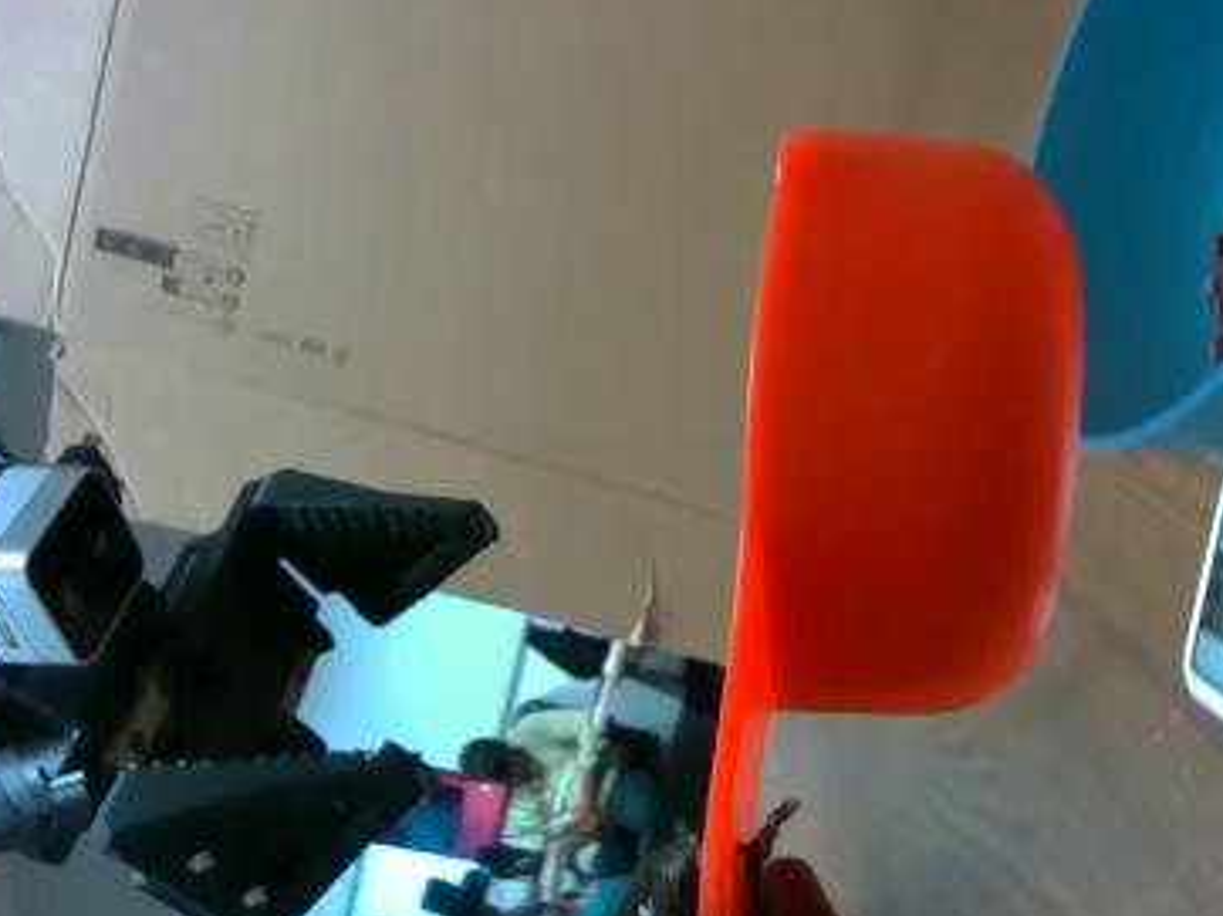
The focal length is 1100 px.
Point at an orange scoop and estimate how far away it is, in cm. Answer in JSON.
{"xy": [917, 302], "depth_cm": 9.6}
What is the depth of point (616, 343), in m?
1.026
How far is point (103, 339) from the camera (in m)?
0.992
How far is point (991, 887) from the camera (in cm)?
45.7
